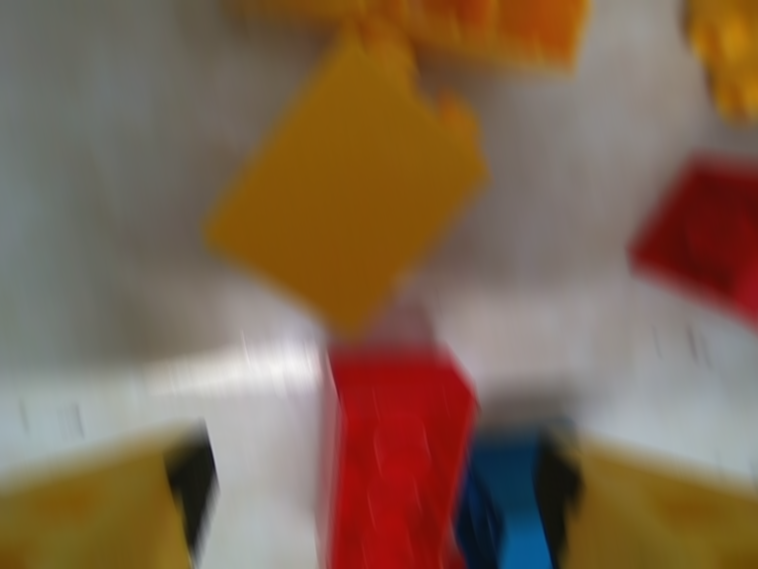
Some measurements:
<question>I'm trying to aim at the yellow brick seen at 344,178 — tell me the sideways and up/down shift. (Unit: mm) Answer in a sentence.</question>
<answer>The gripper is lined up with the yellow brick seen at 344,178 once it moves 5 millimeters to the left and 55 millimeters up.</answer>
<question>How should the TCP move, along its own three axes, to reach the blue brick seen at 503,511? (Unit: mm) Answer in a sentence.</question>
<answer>Measured from the fingertips in the gripper frame, the blue brick seen at 503,511 lies 33 millimeters to the right, 31 millimeters down and 12 millimeters forward.</answer>
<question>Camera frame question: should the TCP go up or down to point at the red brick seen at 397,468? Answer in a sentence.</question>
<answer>To point right at the red brick seen at 397,468, the image-frame shift for the gripper is down.</answer>
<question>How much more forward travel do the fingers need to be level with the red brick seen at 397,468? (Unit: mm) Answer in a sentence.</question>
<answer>For the fingertips to be even with the red brick seen at 397,468, the arm must advance 10 millimeters.</answer>
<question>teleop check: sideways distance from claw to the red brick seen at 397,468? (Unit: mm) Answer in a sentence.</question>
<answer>The left/right gap between the gripper fingers and the red brick seen at 397,468 measures 5 millimeters to the right.</answer>
